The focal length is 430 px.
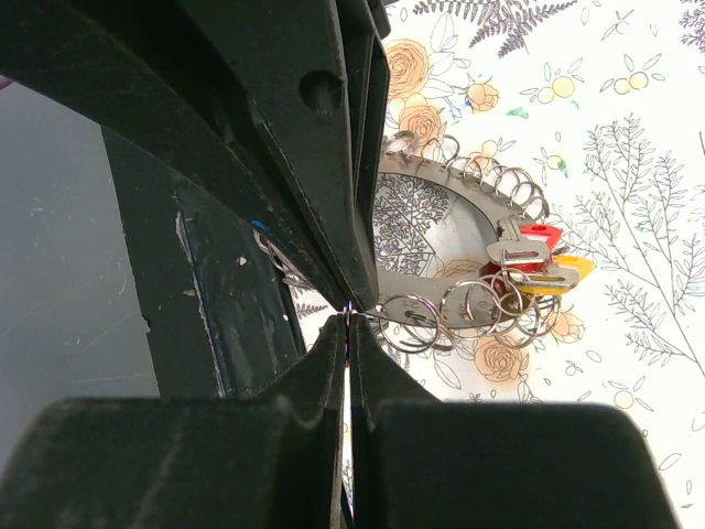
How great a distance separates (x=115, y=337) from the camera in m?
0.339

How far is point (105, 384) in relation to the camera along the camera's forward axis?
33.9 centimetres

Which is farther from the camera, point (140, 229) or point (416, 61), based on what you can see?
point (140, 229)

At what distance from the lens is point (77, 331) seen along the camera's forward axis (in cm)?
35.3

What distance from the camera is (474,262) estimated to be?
252mm

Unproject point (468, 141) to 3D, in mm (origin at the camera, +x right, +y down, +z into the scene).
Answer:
(69, -76, 257)

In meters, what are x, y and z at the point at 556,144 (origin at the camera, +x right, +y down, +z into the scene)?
(0.114, -0.070, 0.241)

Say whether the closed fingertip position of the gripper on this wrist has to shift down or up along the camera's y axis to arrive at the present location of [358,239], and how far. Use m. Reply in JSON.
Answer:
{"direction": "up", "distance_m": 0.027}

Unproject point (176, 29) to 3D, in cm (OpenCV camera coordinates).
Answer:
(-3.1, -4.2, 7.5)

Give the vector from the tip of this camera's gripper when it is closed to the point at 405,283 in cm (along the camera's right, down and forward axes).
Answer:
(2.2, -1.4, 1.8)

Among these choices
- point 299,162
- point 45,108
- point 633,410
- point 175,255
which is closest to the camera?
point 299,162

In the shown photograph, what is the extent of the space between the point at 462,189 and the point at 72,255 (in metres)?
0.320

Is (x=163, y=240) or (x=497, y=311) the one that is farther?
(x=163, y=240)

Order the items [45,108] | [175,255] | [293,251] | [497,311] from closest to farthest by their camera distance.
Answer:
[293,251]
[497,311]
[175,255]
[45,108]

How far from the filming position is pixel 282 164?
0.095m

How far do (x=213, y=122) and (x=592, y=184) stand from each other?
8.59 inches

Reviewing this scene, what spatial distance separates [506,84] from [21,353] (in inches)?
17.25

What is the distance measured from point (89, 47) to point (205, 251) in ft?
0.854

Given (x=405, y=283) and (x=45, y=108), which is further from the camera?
(x=45, y=108)

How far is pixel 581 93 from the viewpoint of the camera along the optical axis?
0.238 metres

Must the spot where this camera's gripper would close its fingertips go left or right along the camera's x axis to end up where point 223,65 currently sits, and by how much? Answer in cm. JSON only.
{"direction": "left", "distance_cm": 2.4}

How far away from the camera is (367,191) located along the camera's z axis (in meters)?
0.136

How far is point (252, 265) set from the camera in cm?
30.3

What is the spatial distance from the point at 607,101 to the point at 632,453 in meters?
0.257

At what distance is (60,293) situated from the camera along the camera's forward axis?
14.26 inches

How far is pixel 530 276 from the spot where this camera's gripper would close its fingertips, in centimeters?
6.9

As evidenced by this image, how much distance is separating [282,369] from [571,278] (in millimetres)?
195
